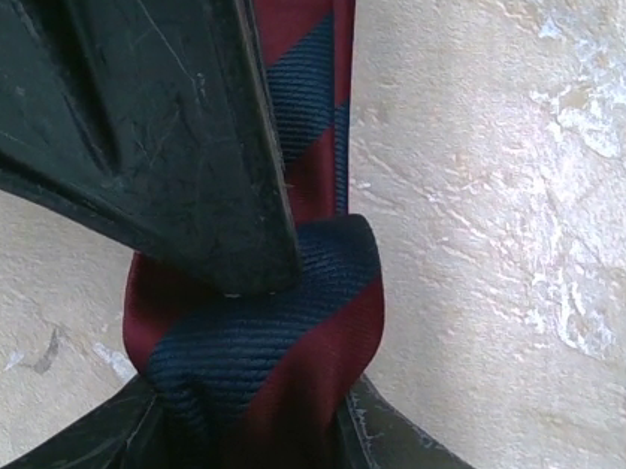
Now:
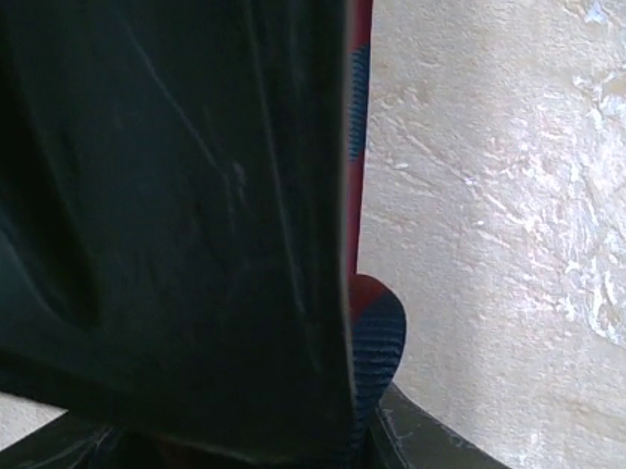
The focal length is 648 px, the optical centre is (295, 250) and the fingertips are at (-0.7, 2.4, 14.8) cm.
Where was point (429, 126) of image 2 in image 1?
[390, 145]
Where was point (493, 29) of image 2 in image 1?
[449, 48]
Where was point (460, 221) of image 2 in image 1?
[425, 238]
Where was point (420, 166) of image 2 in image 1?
[383, 185]
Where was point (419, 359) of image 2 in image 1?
[389, 376]
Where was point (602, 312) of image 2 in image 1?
[571, 323]
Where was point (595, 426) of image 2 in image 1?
[570, 437]
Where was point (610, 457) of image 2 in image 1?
out of view
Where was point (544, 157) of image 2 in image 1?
[505, 171]
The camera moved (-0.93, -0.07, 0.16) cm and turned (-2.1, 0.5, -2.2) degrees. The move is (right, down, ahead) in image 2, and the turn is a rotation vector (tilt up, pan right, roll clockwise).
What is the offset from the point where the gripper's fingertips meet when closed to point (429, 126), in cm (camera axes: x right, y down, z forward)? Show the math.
Match in image 1: (390, 145)
Lens distortion: small
Without the rotation = (390, 145) rotated by (2.1, -0.5, 2.2) degrees = (389, 124)
Disparity in x = 389 - 429 = -40 px
Pixels from centre = 389 - 295 = 94 px
Depth = (focal length * move right - pixels from centre * move ahead) / disparity = (648 * (-0.93) - 94 * 0.16) / (-40) = (-602.64 - 15.04) / (-40) = -617.68 / (-40) = 15.4 cm
Right of the camera = (x - centre x) * depth / focal length = (429 - 295) * 15.4 / 648 = 3.2 cm
Down from the camera = (y - centre y) * depth / focal length = (126 - 250) * 15.4 / 648 = -2.9 cm
Offset = (right, down, depth) - fingertips = (3.2, -2.9, 15.4) - (-0.7, 2.4, 14.8) = (3.9, -5.3, 0.6) cm
Would closing now pinch that exact spot? no
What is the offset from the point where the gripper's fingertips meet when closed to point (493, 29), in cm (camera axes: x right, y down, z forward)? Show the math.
Match in image 1: (449, 48)
Lens distortion: small
Without the rotation = (449, 48) rotated by (2.1, -0.5, 2.2) degrees = (453, 28)
Disparity in x = 453 - 493 = -40 px
Pixels from centre = 453 - 295 = 158 px
Depth = (focal length * move right - pixels from centre * move ahead) / disparity = (648 * (-0.93) - 158 * 0.16) / (-40) = (-602.64 - 25.28) / (-40) = -627.92 / (-40) = 15.7 cm
Right of the camera = (x - centre x) * depth / focal length = (493 - 295) * 15.7 / 648 = 4.8 cm
Down from the camera = (y - centre y) * depth / focal length = (29 - 250) * 15.7 / 648 = -5.4 cm
Offset = (right, down, depth) - fingertips = (4.8, -5.4, 15.7) - (-0.7, 2.4, 14.8) = (5.5, -7.8, 0.9) cm
Would closing now pinch that exact spot? no
